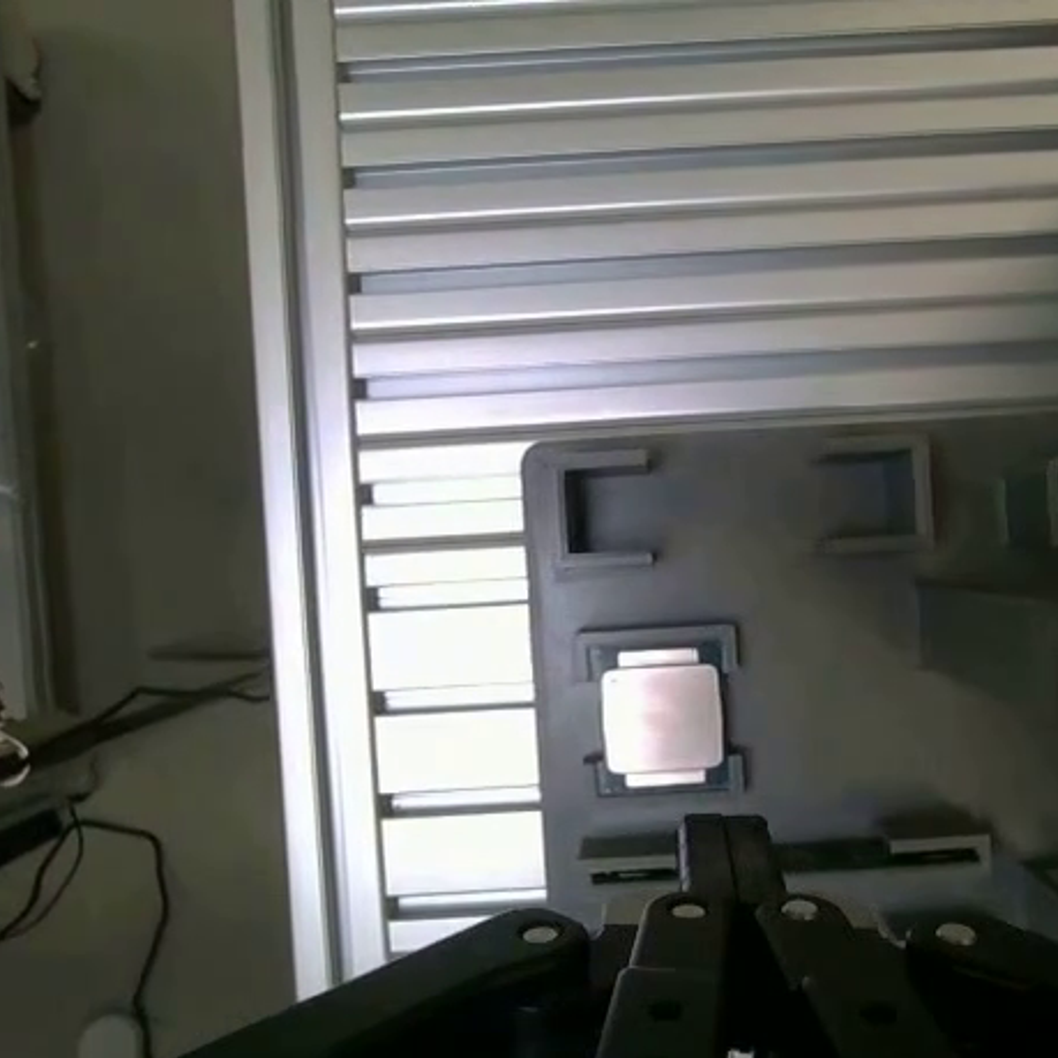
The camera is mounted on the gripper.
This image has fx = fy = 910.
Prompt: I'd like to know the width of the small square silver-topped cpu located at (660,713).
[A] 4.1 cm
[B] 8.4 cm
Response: A

